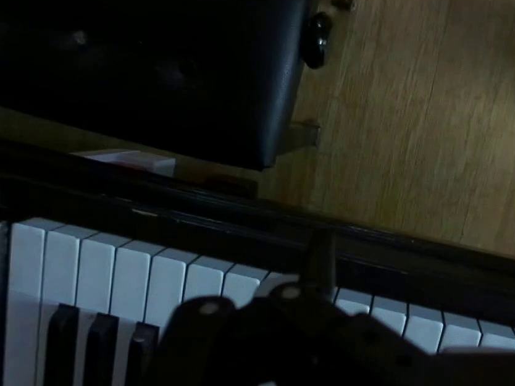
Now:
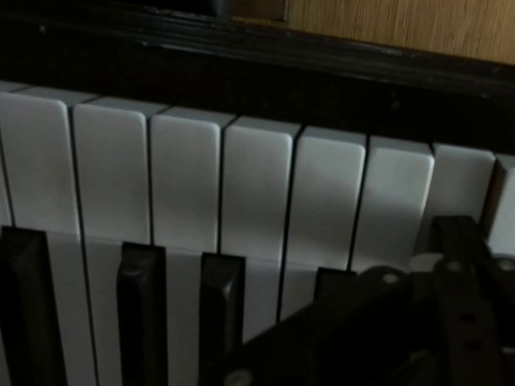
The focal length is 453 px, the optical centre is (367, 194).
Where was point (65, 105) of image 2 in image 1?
[185, 263]
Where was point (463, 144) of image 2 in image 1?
[391, 296]
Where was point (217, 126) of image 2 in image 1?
[258, 280]
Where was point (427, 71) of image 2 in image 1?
[374, 253]
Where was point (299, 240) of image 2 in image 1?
hidden
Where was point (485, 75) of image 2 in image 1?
[412, 254]
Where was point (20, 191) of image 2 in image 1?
[152, 303]
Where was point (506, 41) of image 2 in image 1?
[500, 171]
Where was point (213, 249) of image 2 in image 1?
hidden
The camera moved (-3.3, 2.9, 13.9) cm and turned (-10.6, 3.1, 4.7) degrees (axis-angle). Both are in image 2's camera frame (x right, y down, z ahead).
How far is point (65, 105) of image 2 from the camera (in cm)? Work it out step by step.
Same point in image 1: (185, 263)
Lens distortion: small
Corrected for the turn = (185, 263) rotated by (10.6, -3.1, -4.7) degrees = (162, 195)
Disparity in x = 162 - 65 = 97 px
Pixels from centre = 162 - 367 = -205 px
Depth = (focal length · move right - pixels from centre · move ahead) / disparity = (453 · (-3.3) - (-205) · 13.9) / 97 = (-1494.9 - (-2849.5)) / 97 = 1354.6 / 97 = 14.0 cm
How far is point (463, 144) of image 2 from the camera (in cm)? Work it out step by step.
Same point in image 1: (391, 296)
Lens distortion: small
Corrected for the turn = (391, 296) rotated by (10.6, -3.1, -4.7) degrees = (371, 209)
Disparity in x = 371 - 463 = -92 px
Pixels from centre = 371 - 367 = 4 px
Depth = (focal length · move right - pixels from centre · move ahead) / disparity = (453 · (-3.3) - 4 · 13.9) / (-92) = (-1494.9 - 55.6) / (-92) = -1550.5 / (-92) = 16.9 cm
